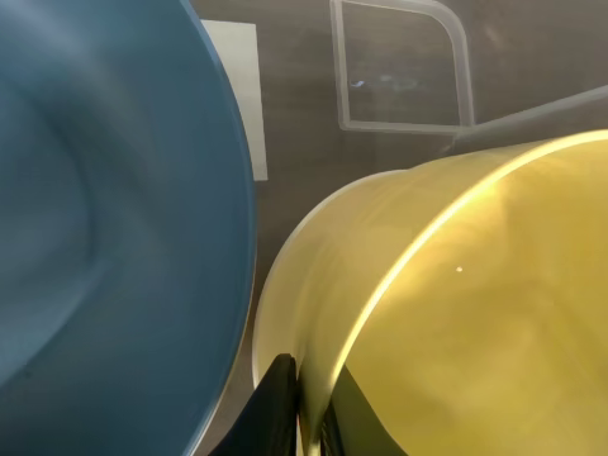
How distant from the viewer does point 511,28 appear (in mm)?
240

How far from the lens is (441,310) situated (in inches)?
6.04

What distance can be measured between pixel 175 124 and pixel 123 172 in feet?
0.088

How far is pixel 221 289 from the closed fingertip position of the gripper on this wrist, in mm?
39

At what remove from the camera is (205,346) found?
0.395 ft

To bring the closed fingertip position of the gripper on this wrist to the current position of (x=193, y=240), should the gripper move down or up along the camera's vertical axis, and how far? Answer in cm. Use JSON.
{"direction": "up", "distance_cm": 3.0}

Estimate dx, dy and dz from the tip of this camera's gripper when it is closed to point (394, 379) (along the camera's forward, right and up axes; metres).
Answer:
(0.053, 0.032, -0.021)

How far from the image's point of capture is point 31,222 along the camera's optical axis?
0.133m

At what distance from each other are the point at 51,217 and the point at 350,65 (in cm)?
14.7

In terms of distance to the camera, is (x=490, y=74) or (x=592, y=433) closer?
(x=592, y=433)

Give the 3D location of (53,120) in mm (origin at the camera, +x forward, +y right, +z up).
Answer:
(135, -82, 35)

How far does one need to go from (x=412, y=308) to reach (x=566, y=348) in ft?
0.177

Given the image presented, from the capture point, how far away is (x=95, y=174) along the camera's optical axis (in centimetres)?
13.8

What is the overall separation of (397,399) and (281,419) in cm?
9.2

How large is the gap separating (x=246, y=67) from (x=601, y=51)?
0.237 meters

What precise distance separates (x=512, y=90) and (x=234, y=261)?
0.669 ft

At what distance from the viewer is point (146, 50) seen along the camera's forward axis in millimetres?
122

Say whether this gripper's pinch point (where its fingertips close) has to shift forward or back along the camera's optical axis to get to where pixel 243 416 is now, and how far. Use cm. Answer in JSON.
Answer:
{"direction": "back", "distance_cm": 3.0}

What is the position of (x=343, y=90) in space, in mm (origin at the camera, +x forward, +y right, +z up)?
(201, 19, 67)

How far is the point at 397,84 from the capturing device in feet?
0.691

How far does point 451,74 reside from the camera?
0.729 feet

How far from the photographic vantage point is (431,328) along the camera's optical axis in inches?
6.02

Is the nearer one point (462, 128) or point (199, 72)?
point (199, 72)

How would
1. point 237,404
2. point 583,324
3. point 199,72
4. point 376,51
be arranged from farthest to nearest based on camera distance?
point 376,51 → point 237,404 → point 583,324 → point 199,72

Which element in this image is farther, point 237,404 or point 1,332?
point 237,404

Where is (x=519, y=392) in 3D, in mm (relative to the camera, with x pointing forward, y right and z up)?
(143, 77, -58)

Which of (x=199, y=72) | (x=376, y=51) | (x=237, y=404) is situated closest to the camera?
(x=199, y=72)
